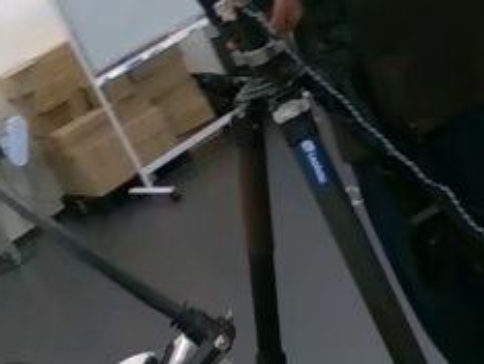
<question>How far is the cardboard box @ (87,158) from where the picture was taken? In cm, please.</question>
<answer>491 cm</answer>
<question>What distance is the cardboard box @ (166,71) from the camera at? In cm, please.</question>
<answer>515 cm</answer>
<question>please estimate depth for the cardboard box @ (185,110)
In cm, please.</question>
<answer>522 cm</answer>
